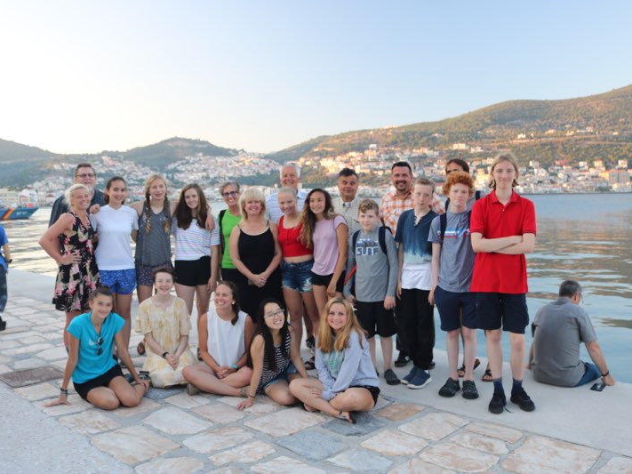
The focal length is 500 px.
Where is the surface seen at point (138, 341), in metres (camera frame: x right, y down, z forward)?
(-1.88, 1.11, 5.31)

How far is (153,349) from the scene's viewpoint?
3.98 m

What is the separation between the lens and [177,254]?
4.71 metres

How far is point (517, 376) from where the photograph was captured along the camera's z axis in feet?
11.1

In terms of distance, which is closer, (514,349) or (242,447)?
(242,447)

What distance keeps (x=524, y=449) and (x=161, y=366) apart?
262 cm

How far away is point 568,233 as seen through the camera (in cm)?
3020

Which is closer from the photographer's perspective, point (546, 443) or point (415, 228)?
point (546, 443)

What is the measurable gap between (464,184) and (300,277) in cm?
155

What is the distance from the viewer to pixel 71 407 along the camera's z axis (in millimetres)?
3443

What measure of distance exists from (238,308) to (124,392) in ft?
3.30

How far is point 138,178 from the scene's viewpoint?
77989 mm

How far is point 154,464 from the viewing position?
261 centimetres

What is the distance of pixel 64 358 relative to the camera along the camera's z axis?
4693 millimetres

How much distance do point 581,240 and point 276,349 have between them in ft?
86.8

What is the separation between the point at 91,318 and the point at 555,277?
14432 millimetres

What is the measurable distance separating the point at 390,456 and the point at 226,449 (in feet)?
2.95

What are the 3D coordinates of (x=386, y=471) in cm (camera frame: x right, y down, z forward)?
(35, 117, 251)

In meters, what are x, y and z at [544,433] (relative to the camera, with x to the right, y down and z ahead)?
(1.33, 1.14, 2.92)

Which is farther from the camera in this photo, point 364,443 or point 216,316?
point 216,316

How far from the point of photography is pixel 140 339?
5.44 m

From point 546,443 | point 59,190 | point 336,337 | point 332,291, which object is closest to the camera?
point 546,443

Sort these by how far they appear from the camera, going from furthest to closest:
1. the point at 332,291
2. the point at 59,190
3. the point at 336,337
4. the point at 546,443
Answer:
the point at 59,190, the point at 332,291, the point at 336,337, the point at 546,443
